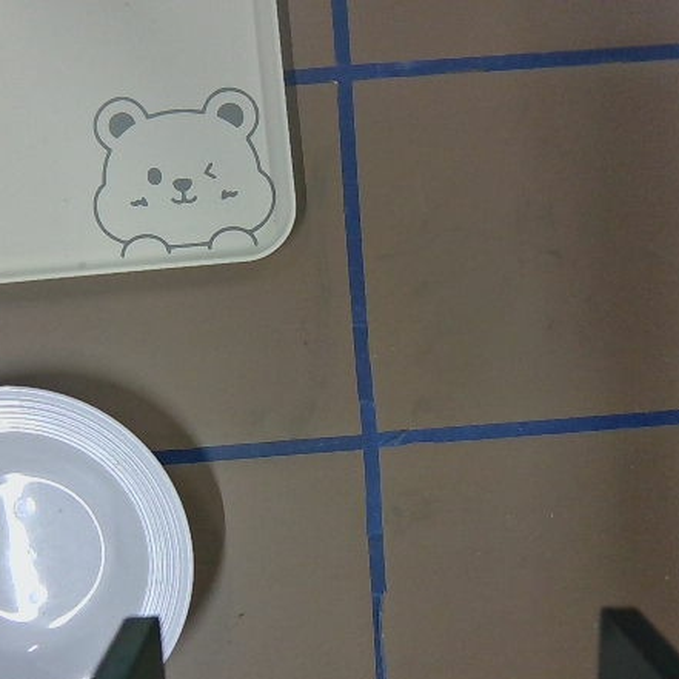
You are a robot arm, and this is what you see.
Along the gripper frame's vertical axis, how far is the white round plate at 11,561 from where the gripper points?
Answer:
You'd move 10.1 cm down.
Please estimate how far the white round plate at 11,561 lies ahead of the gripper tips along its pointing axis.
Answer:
29.7 cm from the fingertips.
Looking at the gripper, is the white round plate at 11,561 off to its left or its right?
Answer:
For the white round plate at 11,561, it's left.
